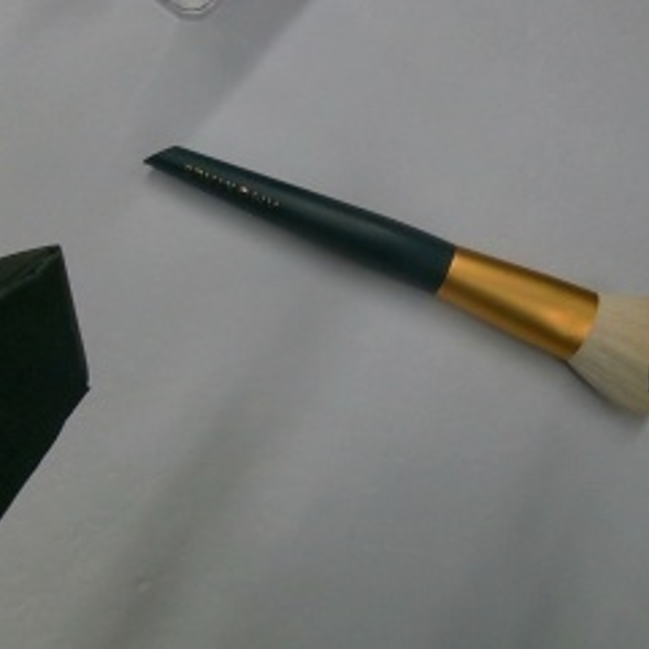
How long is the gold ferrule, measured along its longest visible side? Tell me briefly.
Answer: 1.8 inches end to end.
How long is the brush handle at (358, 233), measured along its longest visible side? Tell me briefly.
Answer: 3.7 inches end to end.
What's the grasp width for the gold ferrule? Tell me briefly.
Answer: Roughly 0.8 inches.
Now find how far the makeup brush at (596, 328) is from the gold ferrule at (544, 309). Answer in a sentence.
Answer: I'd say 0.6 inches.
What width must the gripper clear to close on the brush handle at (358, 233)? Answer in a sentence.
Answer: I'd put it at 0.5 inches.
